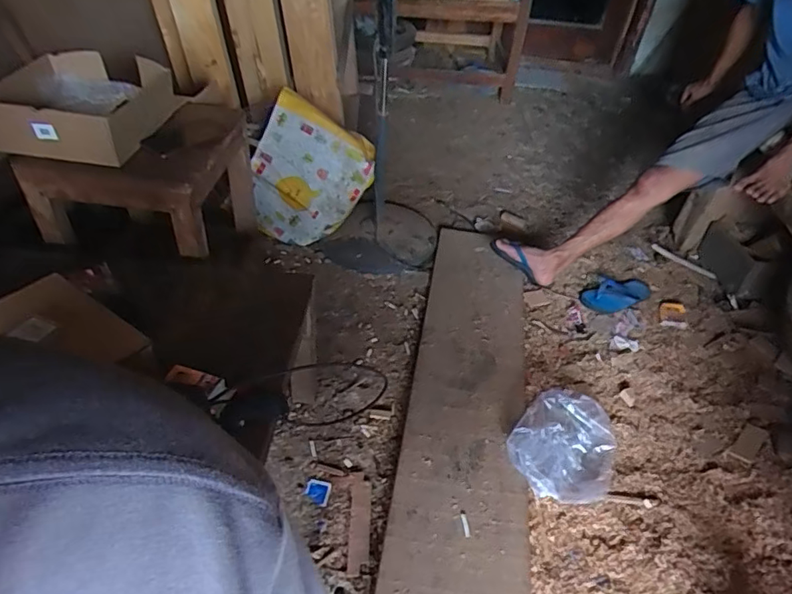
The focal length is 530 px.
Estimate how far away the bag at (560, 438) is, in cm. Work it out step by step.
Edge pixels: (562, 388), (562, 503)
Real size ≈ 25.8 cm
Size in the image = 503 - 388 = 115 px
Depth = focal length * real size / size in the image = 530 * 25.8 / 115 = 118.9 cm
